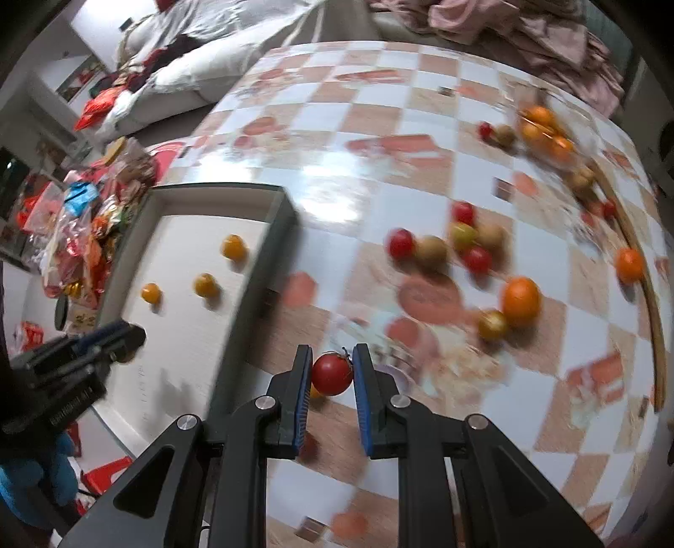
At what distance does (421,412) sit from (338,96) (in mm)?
363

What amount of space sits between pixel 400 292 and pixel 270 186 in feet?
0.457

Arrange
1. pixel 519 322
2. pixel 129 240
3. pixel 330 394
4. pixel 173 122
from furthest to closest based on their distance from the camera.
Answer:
pixel 173 122 > pixel 129 240 > pixel 519 322 > pixel 330 394

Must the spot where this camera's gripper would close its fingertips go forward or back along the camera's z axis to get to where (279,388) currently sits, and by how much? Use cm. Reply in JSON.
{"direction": "back", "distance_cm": 4.0}

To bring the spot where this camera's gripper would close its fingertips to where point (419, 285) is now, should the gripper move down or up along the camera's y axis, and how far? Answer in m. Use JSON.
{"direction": "up", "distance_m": 0.039}

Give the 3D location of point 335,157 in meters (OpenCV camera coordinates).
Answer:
(0.005, -0.136, 0.246)

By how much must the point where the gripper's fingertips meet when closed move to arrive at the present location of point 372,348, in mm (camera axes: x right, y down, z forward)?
(30, 9, 58)

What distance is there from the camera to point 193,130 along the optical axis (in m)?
1.269

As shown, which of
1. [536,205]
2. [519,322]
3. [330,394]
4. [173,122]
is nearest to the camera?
[330,394]

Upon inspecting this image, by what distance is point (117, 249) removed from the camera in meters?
0.491

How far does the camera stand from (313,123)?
10.65 inches

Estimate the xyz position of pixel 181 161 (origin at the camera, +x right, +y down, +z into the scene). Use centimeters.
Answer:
(-22.9, -19.3, 31.5)

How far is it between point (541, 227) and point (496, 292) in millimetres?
89

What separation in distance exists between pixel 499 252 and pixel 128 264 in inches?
15.96

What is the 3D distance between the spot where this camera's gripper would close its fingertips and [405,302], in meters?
0.087

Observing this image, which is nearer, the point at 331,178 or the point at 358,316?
the point at 358,316

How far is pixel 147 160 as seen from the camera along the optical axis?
0.613 meters

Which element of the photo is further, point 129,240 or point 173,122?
point 173,122

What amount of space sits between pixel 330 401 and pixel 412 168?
219 mm

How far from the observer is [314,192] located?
0.780ft

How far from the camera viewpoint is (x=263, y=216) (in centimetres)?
24.0

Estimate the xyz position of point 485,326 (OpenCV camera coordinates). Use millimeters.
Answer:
(107, 27, 156)

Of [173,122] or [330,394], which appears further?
[173,122]

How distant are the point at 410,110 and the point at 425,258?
0.674ft

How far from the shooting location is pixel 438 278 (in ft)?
0.624

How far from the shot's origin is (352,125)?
256mm

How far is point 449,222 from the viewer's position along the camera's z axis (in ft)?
0.660
